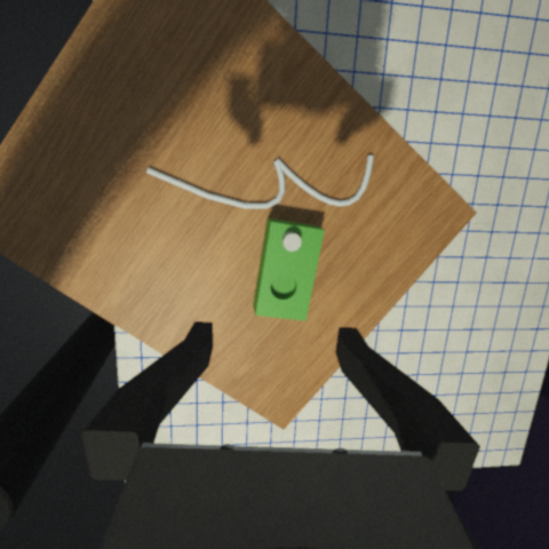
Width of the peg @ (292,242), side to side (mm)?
17

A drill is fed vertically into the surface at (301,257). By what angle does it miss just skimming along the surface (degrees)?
90

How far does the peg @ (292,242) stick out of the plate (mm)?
12

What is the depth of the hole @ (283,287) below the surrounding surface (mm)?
10

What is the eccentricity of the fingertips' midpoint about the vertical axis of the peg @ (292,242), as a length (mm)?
46

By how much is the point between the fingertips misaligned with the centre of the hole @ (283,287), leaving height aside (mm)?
49

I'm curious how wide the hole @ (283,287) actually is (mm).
28

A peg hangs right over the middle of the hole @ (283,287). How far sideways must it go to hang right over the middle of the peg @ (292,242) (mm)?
49

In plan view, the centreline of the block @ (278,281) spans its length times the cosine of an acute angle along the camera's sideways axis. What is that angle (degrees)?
80

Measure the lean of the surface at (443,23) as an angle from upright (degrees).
90

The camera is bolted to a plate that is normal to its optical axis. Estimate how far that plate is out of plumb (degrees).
72

